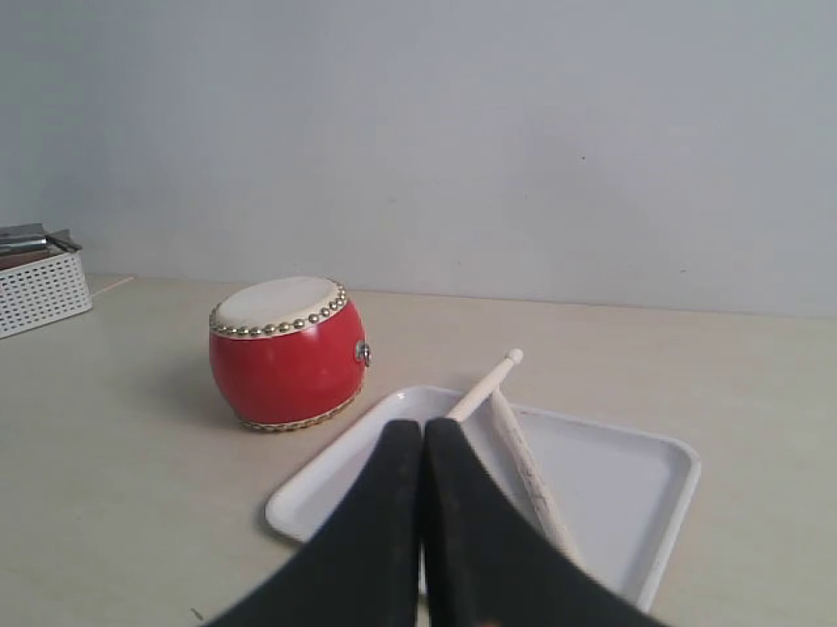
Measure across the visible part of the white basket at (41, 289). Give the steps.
Real span ≈ 8.7 cm
Edge pixels: (30, 262), (47, 322)
Span in pixels = sqrt((47 - 30)^2 + (322 - 262)^2) = 62 px
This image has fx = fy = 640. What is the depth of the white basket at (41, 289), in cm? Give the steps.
Distance from the camera = focal length * real span / span in pixels = 640 * 8.7 / 62 = 89.8 cm
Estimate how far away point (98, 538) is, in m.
0.469
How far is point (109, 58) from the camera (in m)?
0.846
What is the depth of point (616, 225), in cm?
65.0
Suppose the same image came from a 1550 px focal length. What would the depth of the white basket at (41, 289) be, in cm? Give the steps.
Distance from the camera = focal length * real span / span in pixels = 1550 * 8.7 / 62 = 217.5 cm
